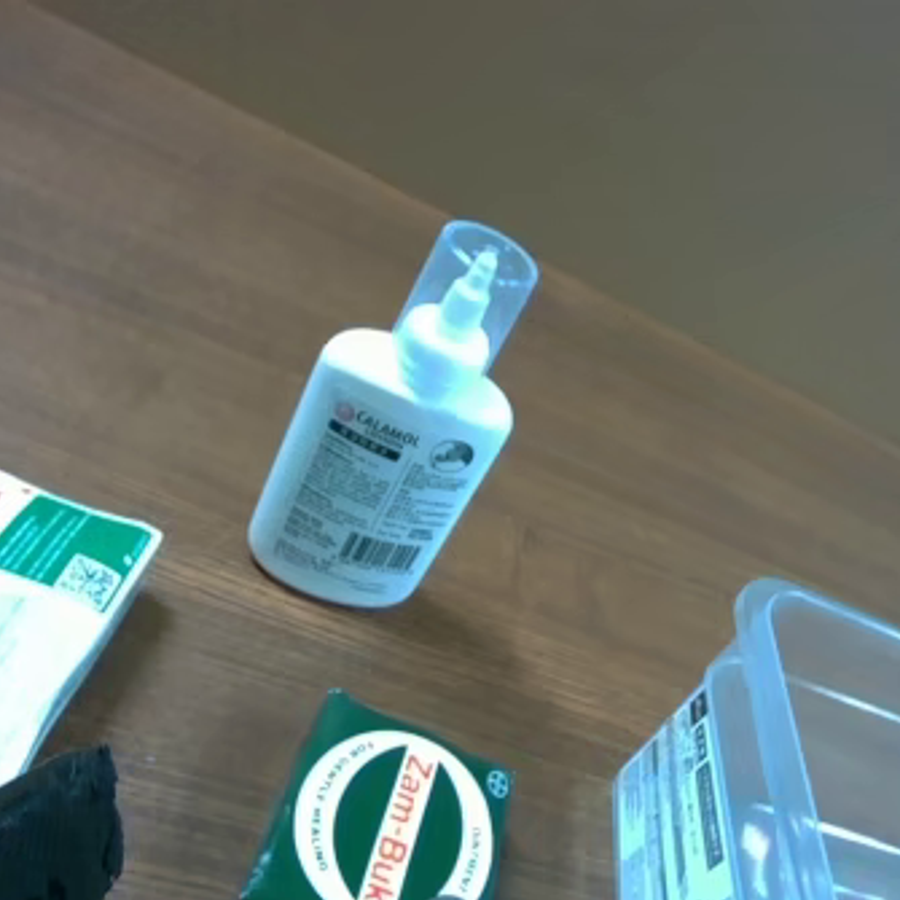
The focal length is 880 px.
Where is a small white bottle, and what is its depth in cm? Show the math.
Location: (401, 420)
Edges: (314, 369), (492, 458)
Span in the image = sqrt((492 - 314)^2 + (458 - 369)^2) = 199 px
Real span ≈ 6.0 cm
Depth = focal length * real span / span in the image = 880 * 6.0 / 199 = 26.5 cm
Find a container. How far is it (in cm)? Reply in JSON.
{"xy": [796, 780], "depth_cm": 22.3}
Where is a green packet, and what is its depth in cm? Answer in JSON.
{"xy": [390, 818], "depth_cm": 23.3}
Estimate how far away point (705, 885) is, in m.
0.24
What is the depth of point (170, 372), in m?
0.35
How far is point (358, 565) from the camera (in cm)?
29.6
